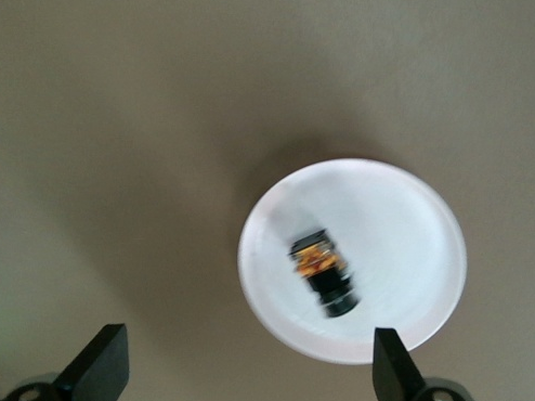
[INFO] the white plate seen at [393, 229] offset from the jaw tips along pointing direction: 0.184 meters
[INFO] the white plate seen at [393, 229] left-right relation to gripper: right
